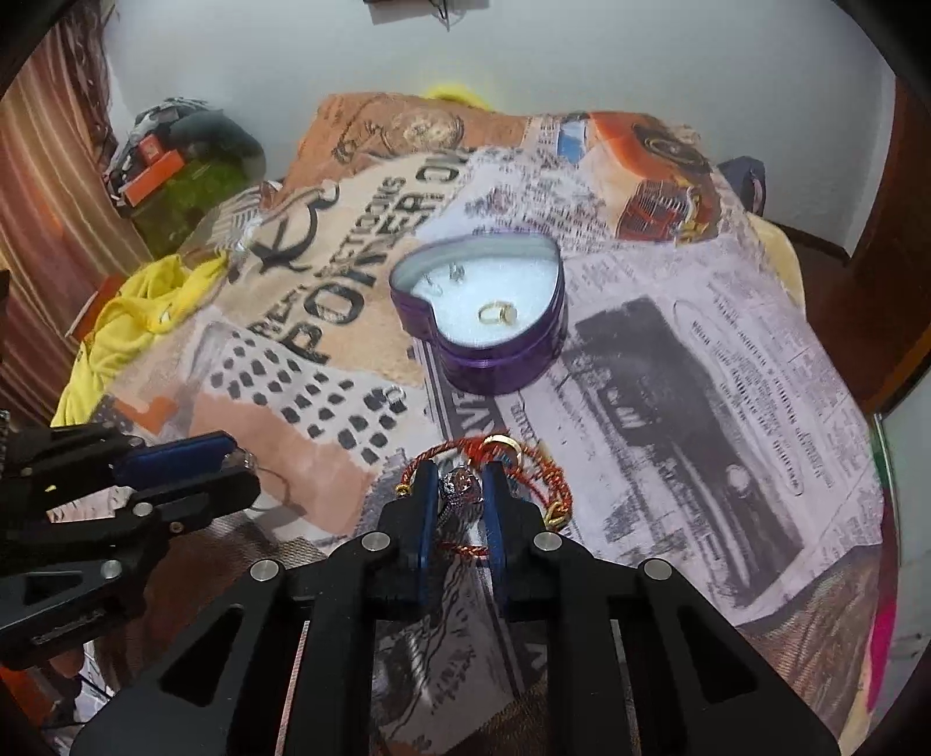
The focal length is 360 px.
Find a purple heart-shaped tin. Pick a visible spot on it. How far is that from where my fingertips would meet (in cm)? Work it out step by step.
Where the fingertips would meet: pixel (456, 483), depth: about 12.9 cm
Purple heart-shaped tin: pixel (496, 368), depth: about 16.3 cm
Ahead = object depth - fingertip depth = 16.3 - 12.9 = 3.4 cm
Right of the fingertips: about 1.8 cm
Down from the fingertips: about -4.4 cm
Total distance = sqrt(ahead^2 + right^2 + down^2) = sqrt(3.4^2 + 1.8^2 + (-4.4)^2) = 5.8 cm
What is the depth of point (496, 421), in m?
0.17
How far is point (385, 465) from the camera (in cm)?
16.1
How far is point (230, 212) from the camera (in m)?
0.85
